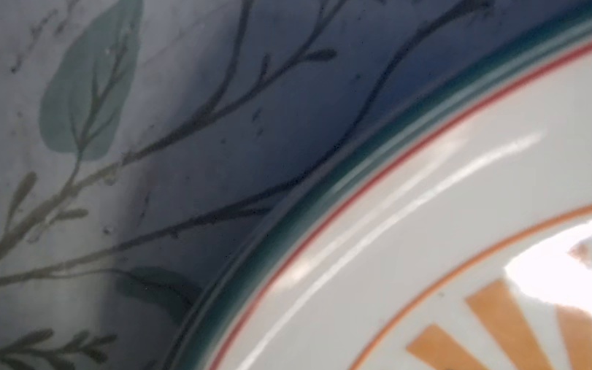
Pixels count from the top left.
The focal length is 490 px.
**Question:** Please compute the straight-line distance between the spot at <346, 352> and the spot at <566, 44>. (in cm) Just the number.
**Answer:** 5.8

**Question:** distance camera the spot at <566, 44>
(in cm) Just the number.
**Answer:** 8.9

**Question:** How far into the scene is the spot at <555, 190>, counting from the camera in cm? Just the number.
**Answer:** 10.5

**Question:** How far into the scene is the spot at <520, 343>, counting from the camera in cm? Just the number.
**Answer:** 11.3

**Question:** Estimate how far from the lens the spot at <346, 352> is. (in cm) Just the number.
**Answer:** 10.0

